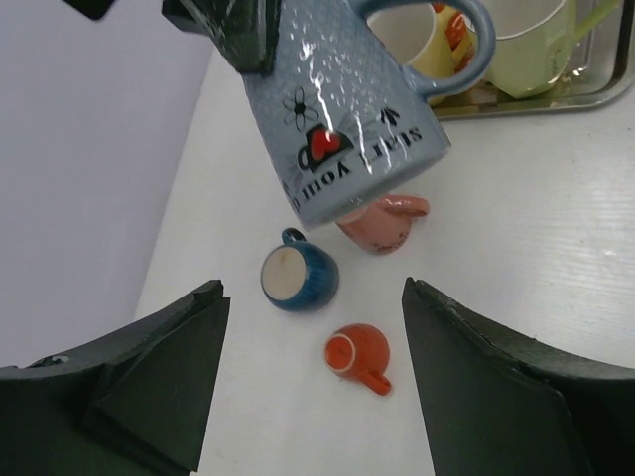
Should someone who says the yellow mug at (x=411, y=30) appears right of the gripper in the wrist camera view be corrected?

no

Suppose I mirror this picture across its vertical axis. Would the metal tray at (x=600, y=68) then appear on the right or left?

left

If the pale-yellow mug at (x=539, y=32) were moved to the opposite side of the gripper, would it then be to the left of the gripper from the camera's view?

yes

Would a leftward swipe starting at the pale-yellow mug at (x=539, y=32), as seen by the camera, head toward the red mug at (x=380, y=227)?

yes

